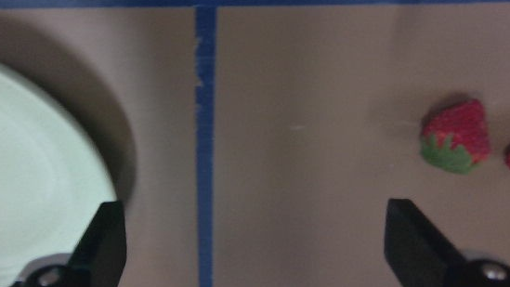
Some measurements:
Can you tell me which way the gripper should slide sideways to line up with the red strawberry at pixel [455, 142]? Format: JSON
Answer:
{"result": "right"}
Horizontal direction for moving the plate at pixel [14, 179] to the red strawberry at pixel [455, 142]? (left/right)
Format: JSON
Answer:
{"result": "right"}
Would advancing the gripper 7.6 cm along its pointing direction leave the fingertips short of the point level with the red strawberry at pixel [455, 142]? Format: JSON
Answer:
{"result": false}
